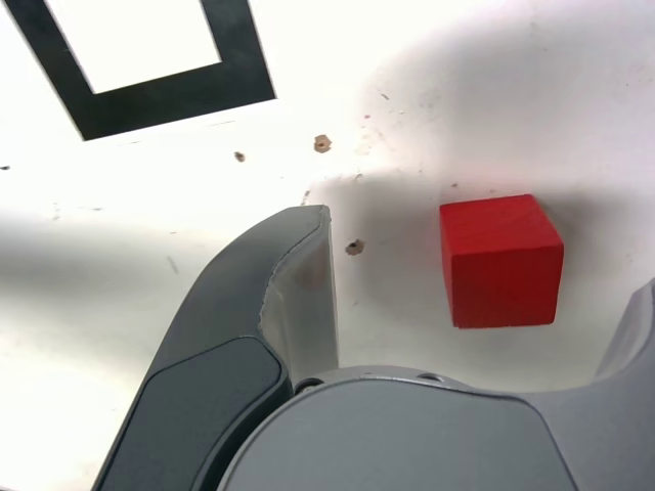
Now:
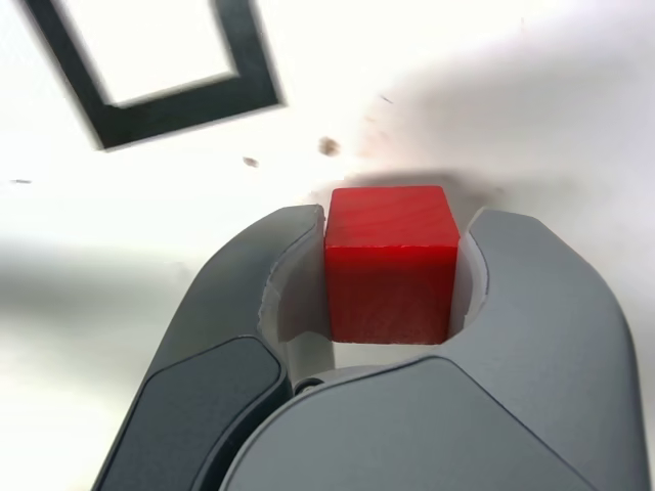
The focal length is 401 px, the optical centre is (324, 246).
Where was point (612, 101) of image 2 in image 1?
[624, 104]
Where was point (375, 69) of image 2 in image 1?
[371, 63]
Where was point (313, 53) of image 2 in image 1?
[306, 45]
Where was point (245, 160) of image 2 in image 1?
[235, 155]
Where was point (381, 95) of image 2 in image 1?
[376, 90]
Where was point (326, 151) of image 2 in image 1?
[317, 147]
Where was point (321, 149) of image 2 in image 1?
[315, 146]
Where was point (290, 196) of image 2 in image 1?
[282, 193]
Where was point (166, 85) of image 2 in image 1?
[150, 75]
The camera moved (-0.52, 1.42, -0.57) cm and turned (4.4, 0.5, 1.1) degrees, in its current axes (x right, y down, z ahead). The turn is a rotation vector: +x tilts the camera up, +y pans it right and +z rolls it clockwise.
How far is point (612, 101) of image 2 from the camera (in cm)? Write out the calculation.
Same point in image 1: (624, 104)
Lens distortion: small
With the camera's turn undone = (624, 104) rotated by (-4.4, -0.5, -1.1) degrees = (609, 133)
Shift in y = 133 − 101 = 32 px
Pixels from centre = 133 − 246 = -113 px
Depth = (focal length × move down − pixels from centre × move ahead) ÷ shift = (401 × 1.42 − (-113) × (-0.57)) ÷ 32 = (569.42 − 64.41) ÷ 32 = 505.01 ÷ 32 = 15.8 cm
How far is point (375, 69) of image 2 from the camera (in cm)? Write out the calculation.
Same point in image 1: (371, 63)
Lens distortion: small
With the camera's turn undone = (371, 63) rotated by (-4.4, -0.5, -1.1) degrees = (363, 98)
Shift in y = 98 − 69 = 29 px
Pixels from centre = 98 − 246 = -148 px
Depth = (focal length × move down − pixels from centre × move ahead) ÷ shift = (401 × 1.42 − (-148) × (-0.57)) ÷ 29 = (569.42 − 84.36) ÷ 29 = 485.06 ÷ 29 = 16.7 cm
